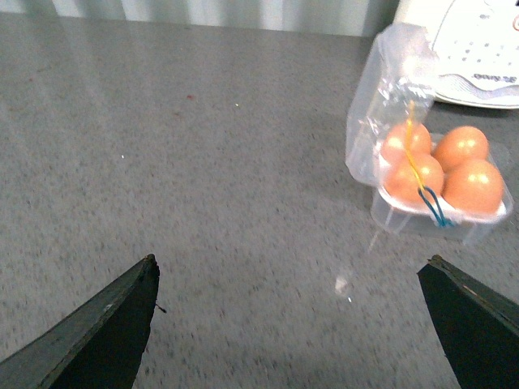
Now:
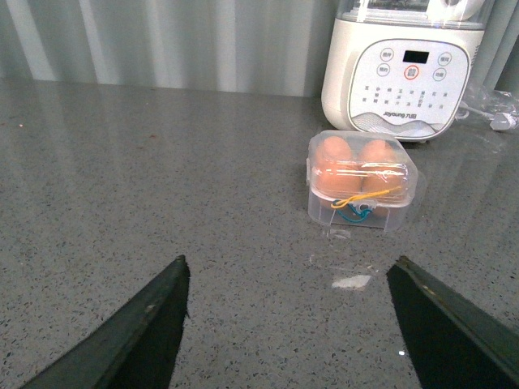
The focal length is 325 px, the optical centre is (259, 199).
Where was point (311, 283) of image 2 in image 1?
[376, 317]
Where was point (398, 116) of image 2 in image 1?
[491, 79]
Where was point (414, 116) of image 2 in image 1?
[513, 79]
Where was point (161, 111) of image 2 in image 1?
[198, 60]
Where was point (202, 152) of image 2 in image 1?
[246, 121]
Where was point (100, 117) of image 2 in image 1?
[132, 68]
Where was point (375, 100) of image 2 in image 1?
[464, 59]
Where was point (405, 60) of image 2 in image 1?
out of view
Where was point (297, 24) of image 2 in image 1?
out of view
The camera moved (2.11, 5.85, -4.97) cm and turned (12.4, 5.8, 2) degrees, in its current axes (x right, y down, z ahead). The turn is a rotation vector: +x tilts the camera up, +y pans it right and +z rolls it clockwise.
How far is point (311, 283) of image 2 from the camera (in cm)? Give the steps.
In image 1: (376, 317)
Lens distortion: small
Corrected for the turn = (376, 317) rotated by (-12.4, -5.8, -2) degrees = (356, 395)
Shift in y = 395 - 283 = 112 px
Pixels from centre = 395 - 199 = 196 px
Depth = (focal length * move down - pixels from centre * move ahead) / shift = (325 * 5.85 - 196 * (-4.97)) / 112 = (1901.25 - (-974.12)) / 112 = 2875.37 / 112 = 25.7 cm
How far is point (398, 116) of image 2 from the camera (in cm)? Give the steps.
In image 1: (491, 79)
Lens distortion: small
Corrected for the turn = (491, 79) rotated by (-12.4, -5.8, -2) degrees = (431, 152)
Shift in y = 152 - 116 = 36 px
Pixels from centre = 152 - 199 = -47 px
Depth = (focal length * move down - pixels from centre * move ahead) / shift = (325 * 5.85 - (-47) * (-4.97)) / 36 = (1901.25 - 233.59) / 36 = 1667.66 / 36 = 46.3 cm
